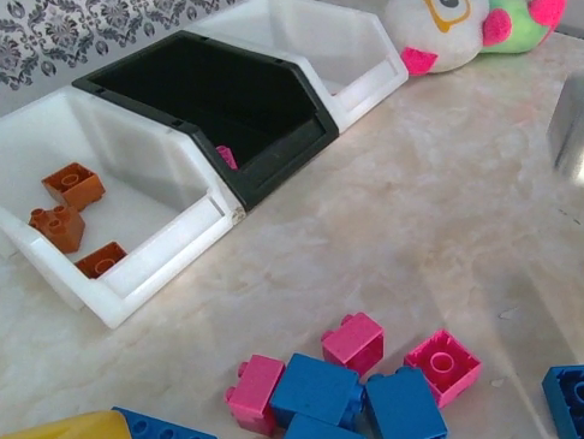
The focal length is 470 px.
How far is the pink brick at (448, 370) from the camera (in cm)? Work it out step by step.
Actual span ≈ 3.4 cm
Edge pixels: (426, 342), (463, 389)
Span in pixels = √((463 − 426)² + (389 − 342)²) = 60 px
Depth = focal length × actual span / span in pixels = 470 × 3.4 / 60 = 26.6 cm
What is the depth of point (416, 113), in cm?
48.1
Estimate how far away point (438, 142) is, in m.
0.448
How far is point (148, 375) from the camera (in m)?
0.291
